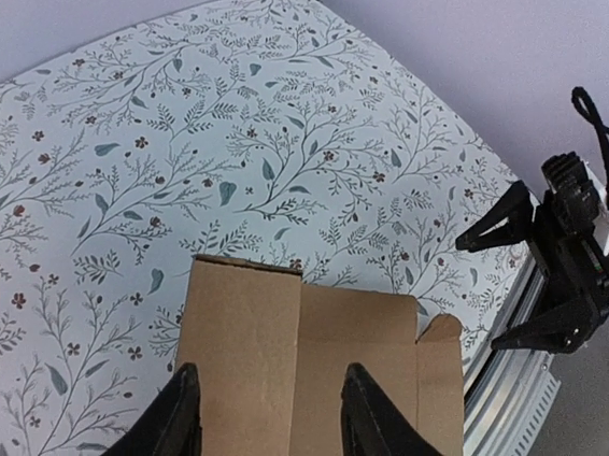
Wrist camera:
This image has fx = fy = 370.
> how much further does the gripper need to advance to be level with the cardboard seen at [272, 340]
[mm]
About 66mm
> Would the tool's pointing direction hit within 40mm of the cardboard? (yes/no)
No
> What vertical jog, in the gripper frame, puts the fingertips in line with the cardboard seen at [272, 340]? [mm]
Down: 54mm
